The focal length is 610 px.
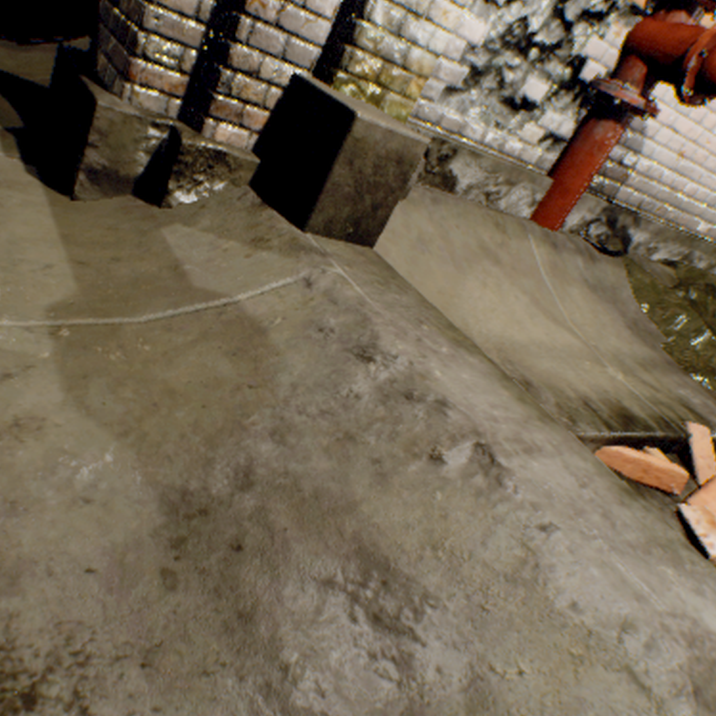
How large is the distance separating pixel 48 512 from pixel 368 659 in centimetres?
66

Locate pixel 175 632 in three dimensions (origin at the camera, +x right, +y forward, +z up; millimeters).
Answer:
(-323, 1040, -480)

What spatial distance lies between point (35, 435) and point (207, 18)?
67.6 inches

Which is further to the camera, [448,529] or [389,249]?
[389,249]

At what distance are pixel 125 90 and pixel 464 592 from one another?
6.72ft

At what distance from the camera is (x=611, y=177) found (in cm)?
391

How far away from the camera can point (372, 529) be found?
1.32 meters

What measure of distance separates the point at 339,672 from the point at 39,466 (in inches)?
28.4

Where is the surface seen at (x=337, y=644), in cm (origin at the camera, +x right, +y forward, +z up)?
(-4, 112, -52)

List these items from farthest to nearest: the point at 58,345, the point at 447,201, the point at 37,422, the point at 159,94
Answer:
the point at 447,201 > the point at 159,94 > the point at 58,345 > the point at 37,422

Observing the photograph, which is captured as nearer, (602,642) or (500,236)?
(602,642)

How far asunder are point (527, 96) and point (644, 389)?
4.96 ft

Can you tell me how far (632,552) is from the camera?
140 centimetres

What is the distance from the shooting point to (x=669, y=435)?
2.73m

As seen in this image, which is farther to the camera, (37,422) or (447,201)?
(447,201)

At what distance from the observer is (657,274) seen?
4335 mm

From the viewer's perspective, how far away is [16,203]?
206 cm

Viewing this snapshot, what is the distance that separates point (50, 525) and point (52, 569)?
3.9 inches

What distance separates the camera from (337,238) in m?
2.31

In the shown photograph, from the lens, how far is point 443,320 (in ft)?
6.88

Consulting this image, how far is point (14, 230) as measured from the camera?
1915 mm

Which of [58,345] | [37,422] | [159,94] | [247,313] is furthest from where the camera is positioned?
[159,94]

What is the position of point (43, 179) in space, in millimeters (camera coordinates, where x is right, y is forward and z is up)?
(-1272, 2293, 723)
